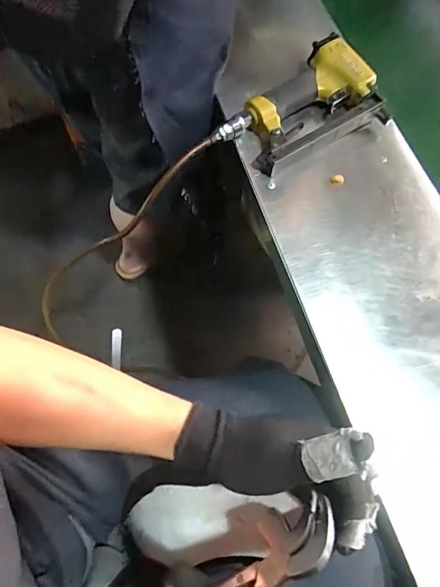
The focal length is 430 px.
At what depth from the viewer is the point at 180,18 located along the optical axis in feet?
1.785

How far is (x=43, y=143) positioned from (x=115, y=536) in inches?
49.50

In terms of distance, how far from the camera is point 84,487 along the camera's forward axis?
17.88 inches

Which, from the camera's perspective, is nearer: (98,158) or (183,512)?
(183,512)

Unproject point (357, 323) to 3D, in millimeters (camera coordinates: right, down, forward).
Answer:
(151, 33, 470)

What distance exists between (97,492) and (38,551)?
0.241ft

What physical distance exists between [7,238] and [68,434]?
145.0cm

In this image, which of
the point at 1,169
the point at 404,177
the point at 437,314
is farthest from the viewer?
the point at 1,169

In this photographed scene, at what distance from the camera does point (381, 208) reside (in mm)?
536

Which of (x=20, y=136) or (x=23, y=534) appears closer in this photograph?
(x=23, y=534)

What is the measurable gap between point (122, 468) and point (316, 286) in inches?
11.35

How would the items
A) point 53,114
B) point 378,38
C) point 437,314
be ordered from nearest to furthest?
point 437,314
point 378,38
point 53,114

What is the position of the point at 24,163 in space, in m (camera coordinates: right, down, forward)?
(-0.662, -0.440, 1.446)

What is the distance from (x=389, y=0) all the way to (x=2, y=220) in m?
1.399

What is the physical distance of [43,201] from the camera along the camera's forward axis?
153.9 centimetres

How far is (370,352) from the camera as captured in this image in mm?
462

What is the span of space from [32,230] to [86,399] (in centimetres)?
144.3

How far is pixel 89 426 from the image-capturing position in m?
0.309

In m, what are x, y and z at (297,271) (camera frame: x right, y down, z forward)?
(0.090, -0.025, 0.496)

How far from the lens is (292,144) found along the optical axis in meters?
0.541

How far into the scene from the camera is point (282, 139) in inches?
21.37

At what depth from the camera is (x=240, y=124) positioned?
1.817 feet

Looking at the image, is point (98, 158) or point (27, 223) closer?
point (98, 158)
